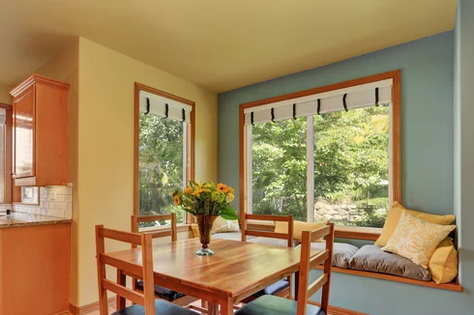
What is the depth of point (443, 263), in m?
2.373
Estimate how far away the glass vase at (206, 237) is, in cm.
193.4
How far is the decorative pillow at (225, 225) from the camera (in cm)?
406.6
